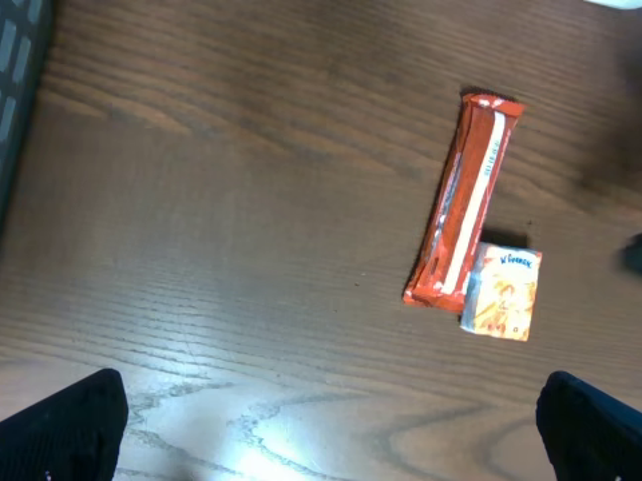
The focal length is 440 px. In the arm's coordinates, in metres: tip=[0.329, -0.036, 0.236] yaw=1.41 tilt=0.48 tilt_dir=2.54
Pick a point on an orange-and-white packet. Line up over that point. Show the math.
Orange-and-white packet: at (491, 112)
Spot straight below the gripper: (257, 277)
Offset right in the image ≈ 0.181 m
Offset up in the image ≈ 0.132 m
Image right, in the arm's axes = (cos(yaw), sin(yaw)) = (cos(1.41), sin(1.41)) = (0.160, 0.987)
Image up, in the arm's axes = (-sin(yaw), cos(yaw)) = (-0.987, 0.160)
Move = offset right · image right + offset up · image up = 0.181 · (0.160, 0.987) + 0.132 · (-0.987, 0.160) = (-0.101, 0.200) m
Goal = tip + move = (0.329, -0.036) + (-0.101, 0.200) = (0.228, 0.164) m
Length of the move = √((-0.101)² + 0.200²) = 0.224 m
Lined up to begin with (within 0.02 m)? 0.224 ≥ 0.02, so no
